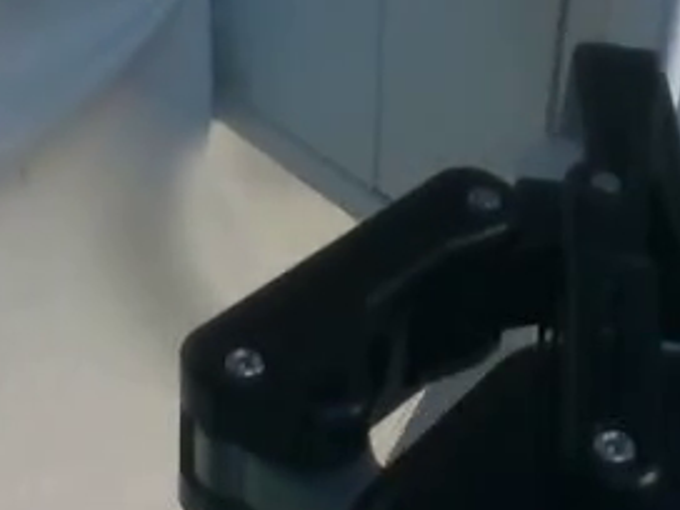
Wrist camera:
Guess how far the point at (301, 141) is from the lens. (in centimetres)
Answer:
Approx. 55.6 cm
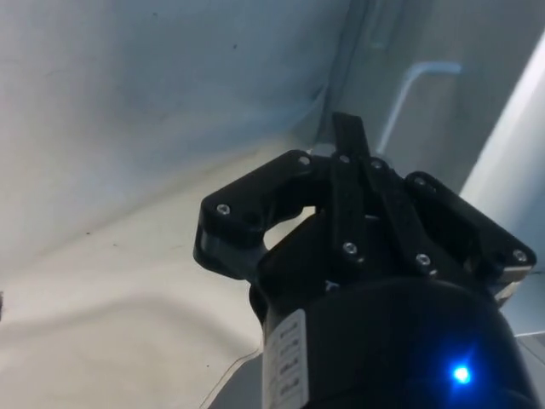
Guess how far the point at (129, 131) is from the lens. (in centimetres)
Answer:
Approx. 44.5 cm
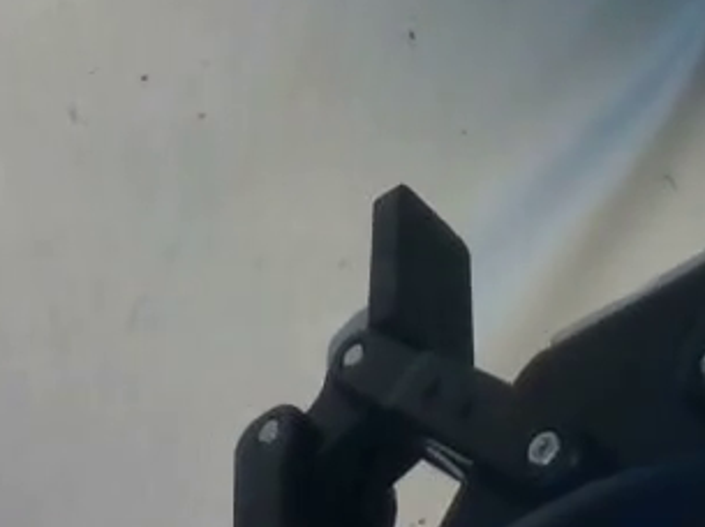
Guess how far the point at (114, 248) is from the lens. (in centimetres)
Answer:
Approx. 55.4 cm
